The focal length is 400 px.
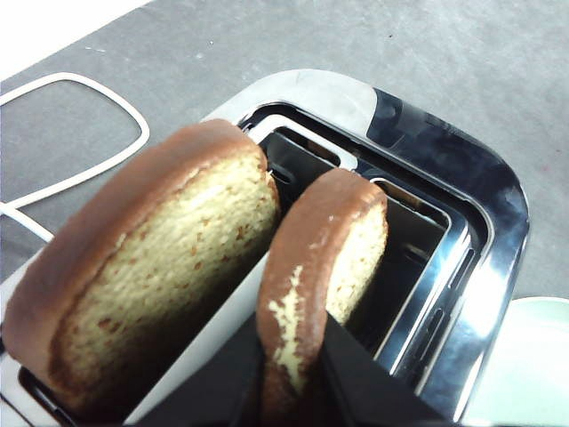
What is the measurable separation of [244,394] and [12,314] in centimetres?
7.1

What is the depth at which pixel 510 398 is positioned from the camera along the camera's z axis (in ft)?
1.01

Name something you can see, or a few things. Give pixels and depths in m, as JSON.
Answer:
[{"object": "bread", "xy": [324, 258], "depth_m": 0.088}]

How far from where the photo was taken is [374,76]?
512 millimetres

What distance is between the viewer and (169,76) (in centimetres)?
48.4

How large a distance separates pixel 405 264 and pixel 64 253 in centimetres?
12.7

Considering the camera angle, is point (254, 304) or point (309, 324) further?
point (254, 304)

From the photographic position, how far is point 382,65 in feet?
1.72

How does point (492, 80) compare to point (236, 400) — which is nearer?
point (236, 400)

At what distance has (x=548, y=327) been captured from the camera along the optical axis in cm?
34.1

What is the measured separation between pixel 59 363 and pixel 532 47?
0.67 metres

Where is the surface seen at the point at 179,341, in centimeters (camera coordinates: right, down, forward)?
(-4.5, 5.1, 16.3)

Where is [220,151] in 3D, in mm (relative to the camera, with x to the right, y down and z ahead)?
(-23, -20, 130)

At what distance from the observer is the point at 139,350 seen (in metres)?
0.14

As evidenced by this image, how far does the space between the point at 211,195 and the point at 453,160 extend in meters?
0.12

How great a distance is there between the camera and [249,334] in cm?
9.8

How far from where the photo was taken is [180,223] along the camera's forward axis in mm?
127
